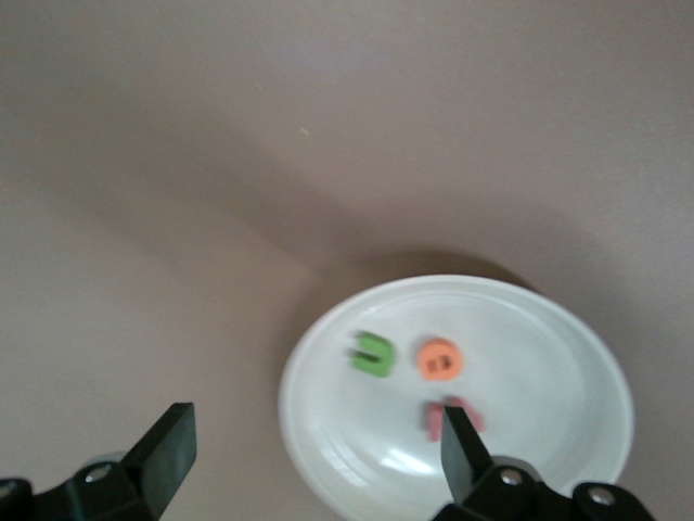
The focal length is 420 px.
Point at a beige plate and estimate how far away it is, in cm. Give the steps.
Location: (564, 358)
Opposite edges: (280, 423), (617, 364)
Size in the image = √((617 - 280)² + (423 - 364)²) = 342 px
True size ≈ 19.5 cm
Distance from the camera = focal length · true size / size in the image = 420 · 19.5 / 342 = 23.9 cm
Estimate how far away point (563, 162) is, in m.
0.210
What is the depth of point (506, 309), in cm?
23.2
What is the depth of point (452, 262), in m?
0.236
